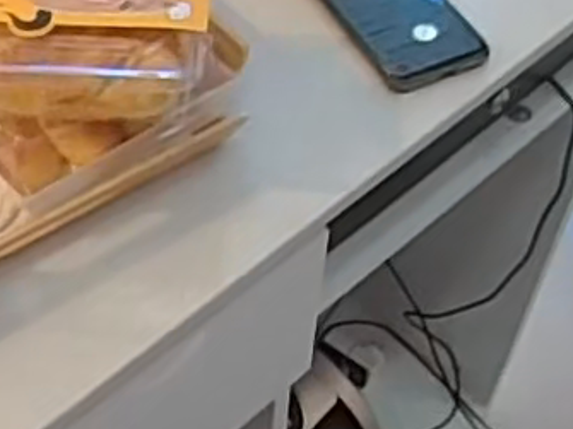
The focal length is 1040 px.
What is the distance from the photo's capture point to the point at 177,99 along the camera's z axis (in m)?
0.566

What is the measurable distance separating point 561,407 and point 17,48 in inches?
41.58

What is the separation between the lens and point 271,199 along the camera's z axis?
629mm

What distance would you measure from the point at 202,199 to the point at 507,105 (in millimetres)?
338

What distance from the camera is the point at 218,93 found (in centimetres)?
62.8

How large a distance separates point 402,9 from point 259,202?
0.195 meters

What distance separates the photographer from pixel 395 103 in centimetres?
69.1

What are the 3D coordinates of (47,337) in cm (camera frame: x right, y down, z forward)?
(-13.4, 6.9, 57.2)

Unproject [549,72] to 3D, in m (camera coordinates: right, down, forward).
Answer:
(0.222, -0.120, 0.915)

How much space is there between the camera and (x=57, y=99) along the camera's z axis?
0.561 metres

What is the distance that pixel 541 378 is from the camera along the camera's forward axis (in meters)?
1.414

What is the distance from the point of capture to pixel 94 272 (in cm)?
59.9

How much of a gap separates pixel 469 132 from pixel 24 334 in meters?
0.434

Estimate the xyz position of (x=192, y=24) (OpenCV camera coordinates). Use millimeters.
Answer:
(-52, -102, 571)

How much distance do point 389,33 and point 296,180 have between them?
14.3cm

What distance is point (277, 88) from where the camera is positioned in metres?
0.681

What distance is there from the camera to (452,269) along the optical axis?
131.3 centimetres

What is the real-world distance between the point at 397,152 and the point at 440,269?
67.4 centimetres
